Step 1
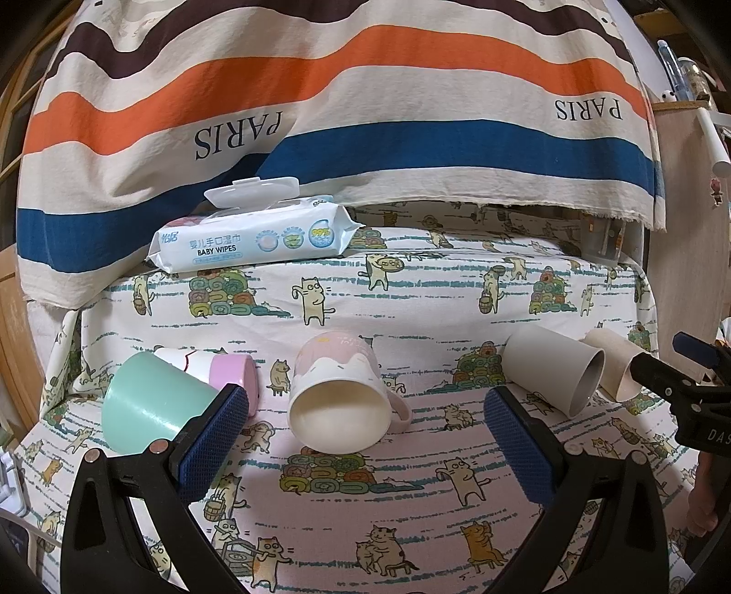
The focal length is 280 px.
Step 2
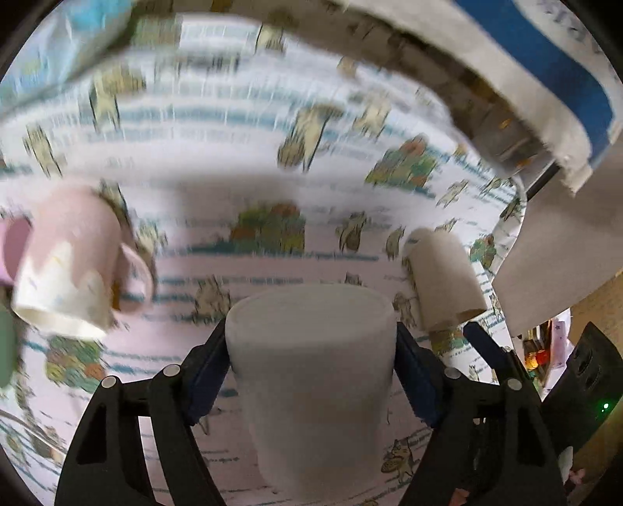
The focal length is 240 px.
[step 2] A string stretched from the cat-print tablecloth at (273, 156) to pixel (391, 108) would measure 96 mm.
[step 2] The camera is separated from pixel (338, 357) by 75 mm.
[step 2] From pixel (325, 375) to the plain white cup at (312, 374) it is 5 mm.
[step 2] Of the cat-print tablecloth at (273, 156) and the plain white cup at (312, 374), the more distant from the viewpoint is the cat-print tablecloth.
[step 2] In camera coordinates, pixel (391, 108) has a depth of 145 mm.
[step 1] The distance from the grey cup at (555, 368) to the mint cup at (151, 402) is 351 mm.
